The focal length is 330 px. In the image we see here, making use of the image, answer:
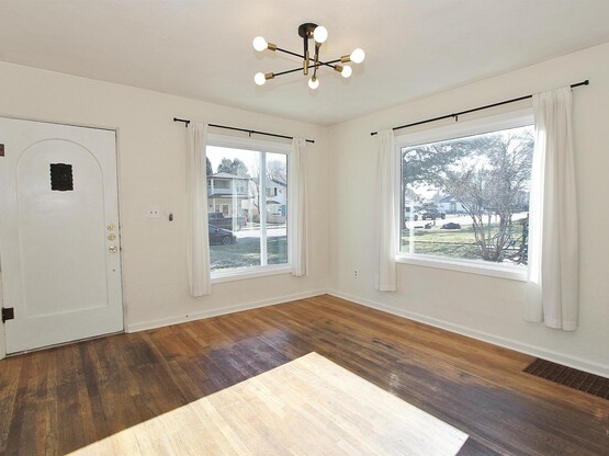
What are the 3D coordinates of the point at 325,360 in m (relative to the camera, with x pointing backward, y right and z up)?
(-2.96, 0.19, -1.18)

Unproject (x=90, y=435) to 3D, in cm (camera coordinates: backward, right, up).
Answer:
(-199, -128, -124)

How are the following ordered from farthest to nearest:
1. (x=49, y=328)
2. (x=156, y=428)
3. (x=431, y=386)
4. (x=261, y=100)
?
(x=261, y=100) → (x=49, y=328) → (x=431, y=386) → (x=156, y=428)

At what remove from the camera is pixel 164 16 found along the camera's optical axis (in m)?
2.26

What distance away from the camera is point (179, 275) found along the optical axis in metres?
3.92

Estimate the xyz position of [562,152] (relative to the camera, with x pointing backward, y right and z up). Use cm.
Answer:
(-275, 217, 63)

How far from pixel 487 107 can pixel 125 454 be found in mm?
4023

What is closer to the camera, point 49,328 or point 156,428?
point 156,428

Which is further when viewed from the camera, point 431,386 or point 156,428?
point 431,386

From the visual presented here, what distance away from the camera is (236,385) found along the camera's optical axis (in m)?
2.55

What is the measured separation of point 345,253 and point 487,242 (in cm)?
207

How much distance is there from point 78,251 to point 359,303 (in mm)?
3486

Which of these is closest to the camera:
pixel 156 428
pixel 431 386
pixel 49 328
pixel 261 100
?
pixel 156 428

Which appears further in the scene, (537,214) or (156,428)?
(537,214)

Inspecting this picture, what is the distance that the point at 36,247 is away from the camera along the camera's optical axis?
3.15m

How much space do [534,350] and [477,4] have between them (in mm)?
2905

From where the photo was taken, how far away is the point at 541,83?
294 centimetres

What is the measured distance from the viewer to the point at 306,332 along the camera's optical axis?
11.9 ft

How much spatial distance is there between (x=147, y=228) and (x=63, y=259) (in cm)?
81

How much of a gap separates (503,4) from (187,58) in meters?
2.42

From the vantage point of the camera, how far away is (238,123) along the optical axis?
428 cm

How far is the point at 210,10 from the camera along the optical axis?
7.16 feet

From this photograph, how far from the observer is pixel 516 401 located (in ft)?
7.50
